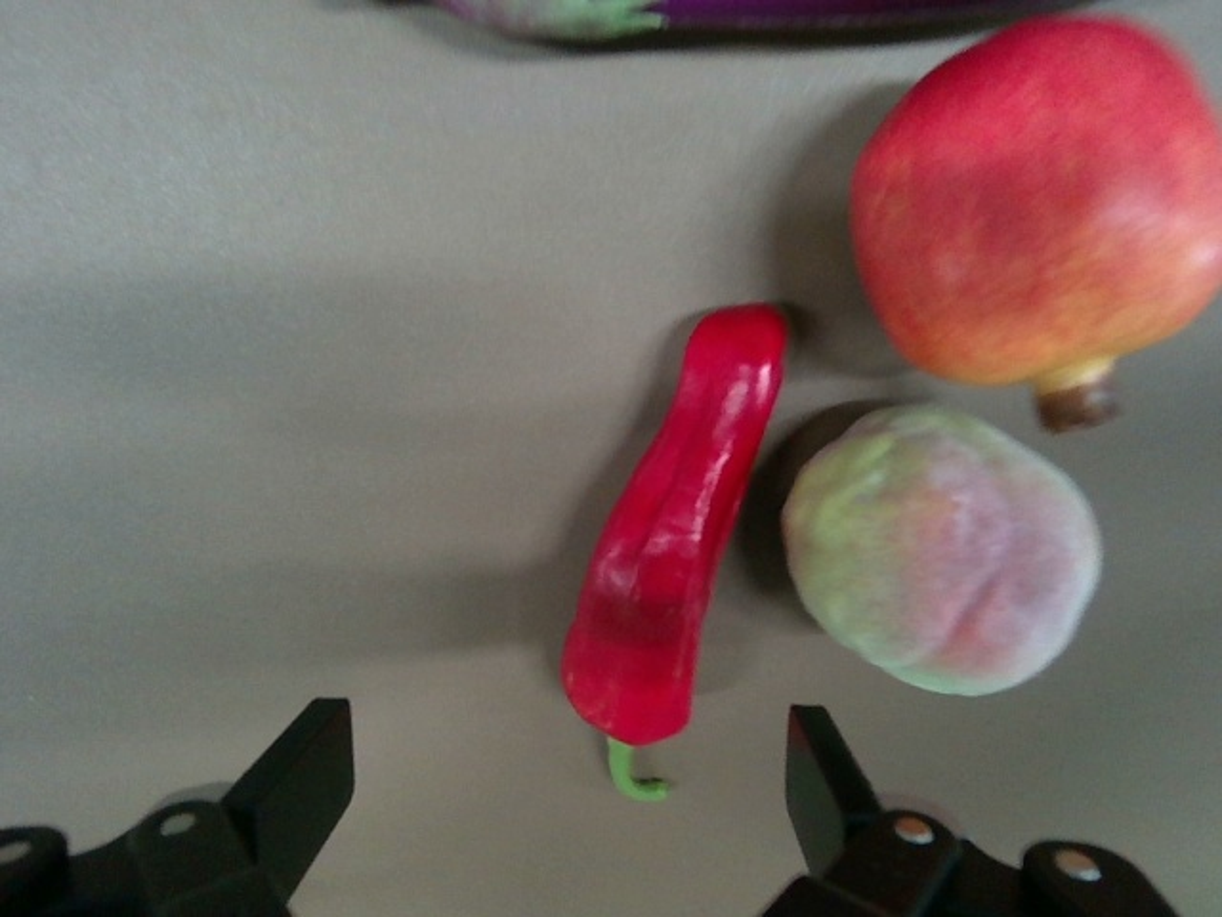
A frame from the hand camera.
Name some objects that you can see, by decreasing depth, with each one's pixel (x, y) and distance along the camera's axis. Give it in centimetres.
1. red chili pepper: [631, 652], 20.3 cm
2. green and pink peach: [930, 543], 17.3 cm
3. red pomegranate: [1041, 209], 14.1 cm

